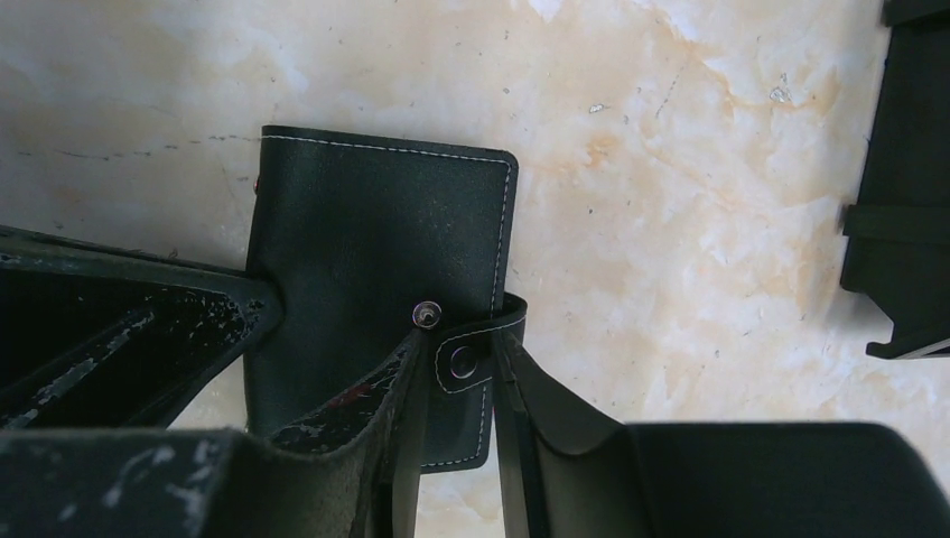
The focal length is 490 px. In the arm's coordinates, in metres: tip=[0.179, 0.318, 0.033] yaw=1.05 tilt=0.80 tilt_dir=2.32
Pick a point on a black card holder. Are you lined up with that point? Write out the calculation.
Black card holder: pixel (384, 212)
Spot straight below the gripper: (462, 338)
Error right in the picture ≈ -0.022 m
Error up in the picture ≈ 0.039 m
Picture right, in the arm's axes = (cos(yaw), sin(yaw)) = (cos(1.05), sin(1.05)) = (0.498, 0.867)
Picture up, in the arm's axes = (-sin(yaw), cos(yaw)) = (-0.867, 0.498)
Move = error right × picture right + error up × picture up = -0.022 × (0.498, 0.867) + 0.039 × (-0.867, 0.498) = (-0.045, 0.000) m
Goal = tip + move = (0.179, 0.318) + (-0.045, 0.000) = (0.134, 0.318) m
Length of the move = √((-0.045)² + 0.000²) = 0.045 m
Lined up (within 0.02 m)? 0.045 ≥ 0.02, so no
